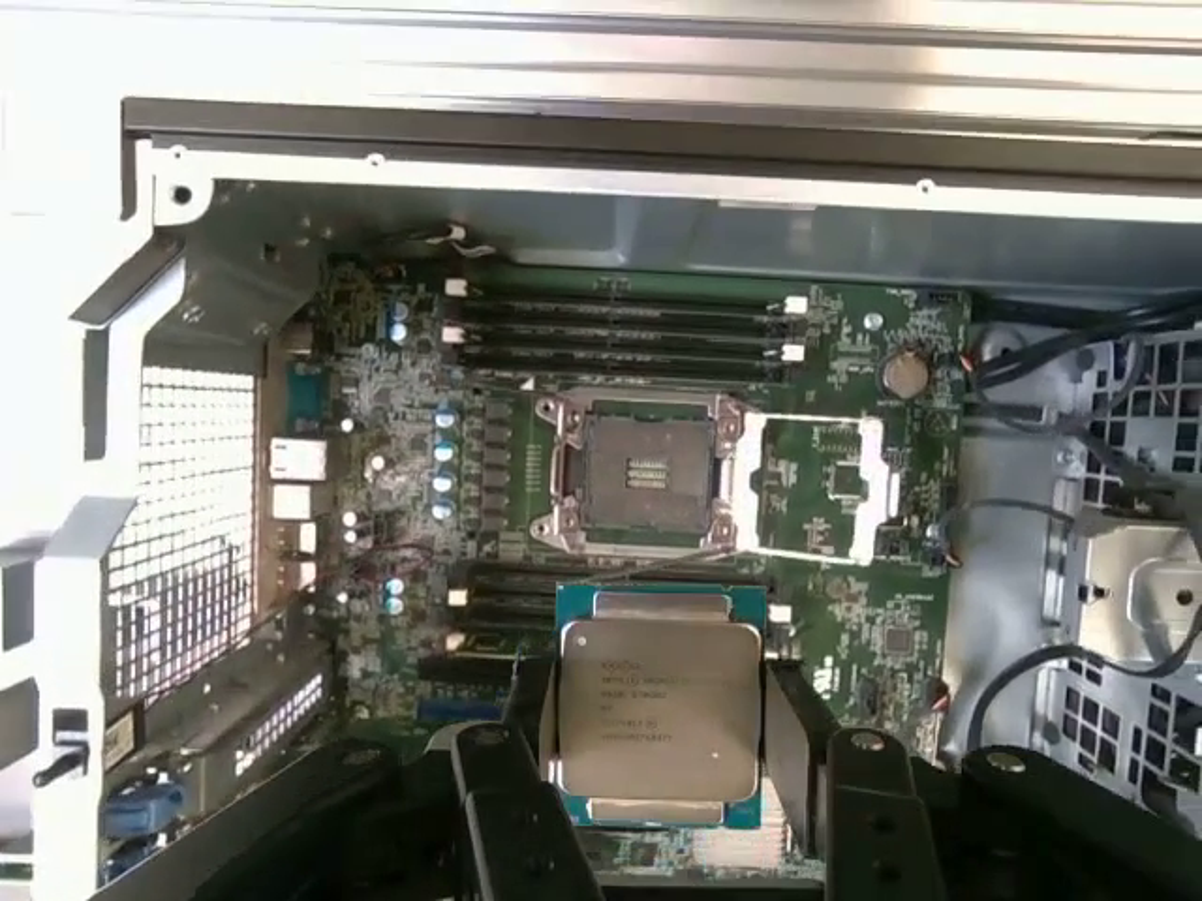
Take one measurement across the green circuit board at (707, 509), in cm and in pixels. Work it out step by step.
Actual size ~ 27.9 cm
Edges: (337, 505), (941, 513)
Apparent size = sqrt((941 - 337)**2 + (513 - 505)**2) = 604 px
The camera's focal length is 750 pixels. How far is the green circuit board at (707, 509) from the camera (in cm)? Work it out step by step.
Distance from the camera = focal length * actual size / apparent size = 750 * 27.9 / 604 = 34.6 cm
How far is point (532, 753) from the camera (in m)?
0.118
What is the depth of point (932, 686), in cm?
34.8
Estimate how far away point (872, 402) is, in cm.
33.9
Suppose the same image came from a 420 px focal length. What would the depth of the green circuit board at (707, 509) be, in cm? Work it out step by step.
Distance from the camera = focal length * actual size / apparent size = 420 * 27.9 / 604 = 19.4 cm
